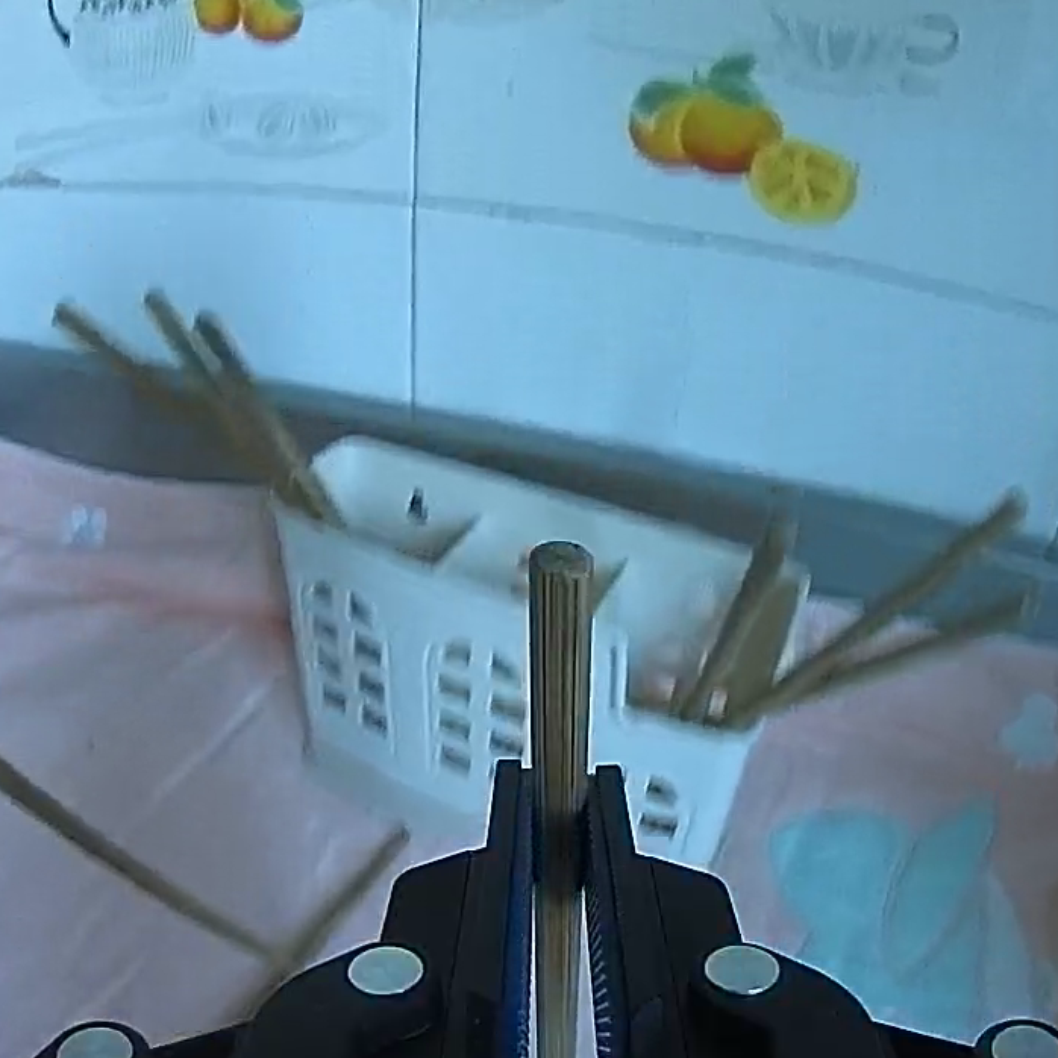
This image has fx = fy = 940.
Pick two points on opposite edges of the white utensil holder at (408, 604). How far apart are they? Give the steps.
True size ≈ 14.4 cm
Edge pixels: (460, 827), (551, 491)
Size in pixels = √((551 − 460)² + (827 − 491)²) = 348 px
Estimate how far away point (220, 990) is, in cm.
31.8
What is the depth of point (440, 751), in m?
0.363
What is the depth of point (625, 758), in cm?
32.6
